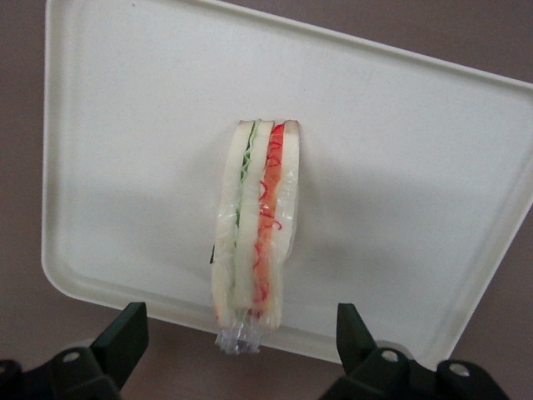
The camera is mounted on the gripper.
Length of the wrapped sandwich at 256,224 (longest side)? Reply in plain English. Along its longest axis, the wrapped sandwich at 256,224 measures 6.3 in.
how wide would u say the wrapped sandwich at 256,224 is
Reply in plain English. For the wrapped sandwich at 256,224, the width is 1.8 in.
